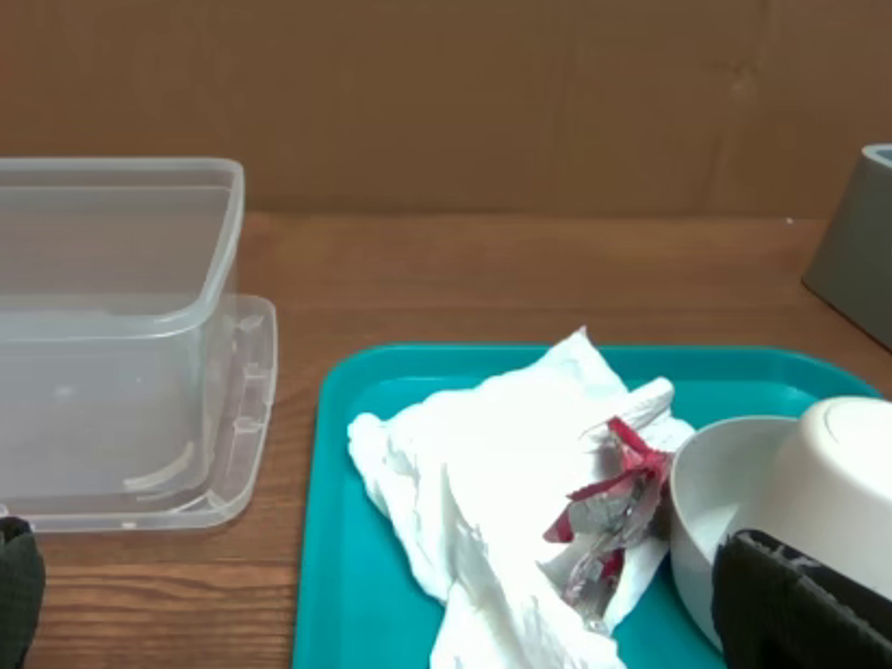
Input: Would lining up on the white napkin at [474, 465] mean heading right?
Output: yep
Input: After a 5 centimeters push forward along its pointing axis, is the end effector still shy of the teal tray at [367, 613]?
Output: yep
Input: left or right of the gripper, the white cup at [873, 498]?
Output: right
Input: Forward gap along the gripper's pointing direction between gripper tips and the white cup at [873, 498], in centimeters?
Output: ~9.7 centimeters
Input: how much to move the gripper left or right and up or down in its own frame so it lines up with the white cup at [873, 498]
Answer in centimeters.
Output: 15.2 centimeters to the right / 7.5 centimeters down
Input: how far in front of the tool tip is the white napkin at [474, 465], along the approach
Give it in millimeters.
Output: ~178 millimeters
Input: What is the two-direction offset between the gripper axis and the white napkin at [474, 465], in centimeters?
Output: 4.0 centimeters to the right / 12.7 centimeters down
